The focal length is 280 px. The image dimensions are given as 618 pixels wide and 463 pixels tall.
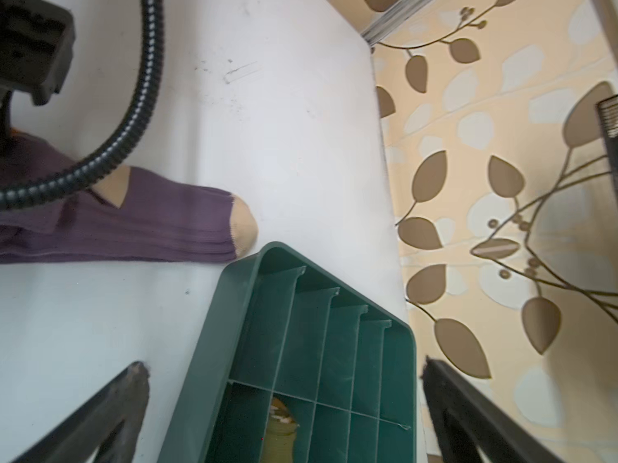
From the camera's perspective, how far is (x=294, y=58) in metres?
0.488

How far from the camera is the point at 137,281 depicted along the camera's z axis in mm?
245

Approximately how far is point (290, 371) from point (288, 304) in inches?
2.86

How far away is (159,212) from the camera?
254 millimetres

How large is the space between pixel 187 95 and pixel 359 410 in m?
0.415

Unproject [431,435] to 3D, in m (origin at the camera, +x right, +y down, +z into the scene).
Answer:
(0.236, 0.374, 0.583)

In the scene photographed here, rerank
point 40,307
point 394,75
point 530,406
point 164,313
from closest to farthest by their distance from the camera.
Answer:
point 40,307 < point 164,313 < point 530,406 < point 394,75

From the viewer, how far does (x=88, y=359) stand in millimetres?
210

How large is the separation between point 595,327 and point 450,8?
0.661 meters

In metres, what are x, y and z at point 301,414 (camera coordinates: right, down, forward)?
(-0.009, 0.169, 0.281)

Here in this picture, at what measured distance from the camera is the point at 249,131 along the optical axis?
1.245 ft

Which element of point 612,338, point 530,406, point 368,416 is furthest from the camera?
point 530,406

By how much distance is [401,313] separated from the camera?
594 millimetres

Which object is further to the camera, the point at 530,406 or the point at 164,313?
the point at 530,406

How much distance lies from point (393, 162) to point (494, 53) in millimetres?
273

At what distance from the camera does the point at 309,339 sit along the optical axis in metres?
0.323

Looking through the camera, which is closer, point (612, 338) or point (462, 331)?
point (612, 338)

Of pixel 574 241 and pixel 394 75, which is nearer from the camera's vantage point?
pixel 574 241

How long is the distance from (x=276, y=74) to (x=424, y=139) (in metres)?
0.390

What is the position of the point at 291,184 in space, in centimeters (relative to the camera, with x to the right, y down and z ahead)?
(-2.8, -6.8, 42.3)

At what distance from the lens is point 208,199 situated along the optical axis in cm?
29.8

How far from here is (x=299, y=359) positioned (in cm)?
31.3

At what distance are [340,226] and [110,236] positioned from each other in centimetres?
35.2
